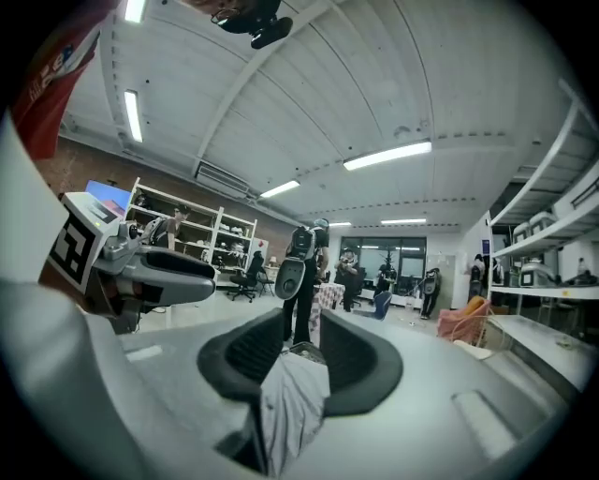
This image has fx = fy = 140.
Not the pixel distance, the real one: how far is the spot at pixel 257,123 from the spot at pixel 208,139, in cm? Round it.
Straight line: 91 cm.
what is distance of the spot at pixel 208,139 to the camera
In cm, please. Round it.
Around 182 cm.
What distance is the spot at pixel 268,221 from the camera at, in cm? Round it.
About 472 cm from the camera.
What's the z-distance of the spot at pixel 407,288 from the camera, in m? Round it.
That's 3.97 m.
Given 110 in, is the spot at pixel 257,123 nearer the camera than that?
yes
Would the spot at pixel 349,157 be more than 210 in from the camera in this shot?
no
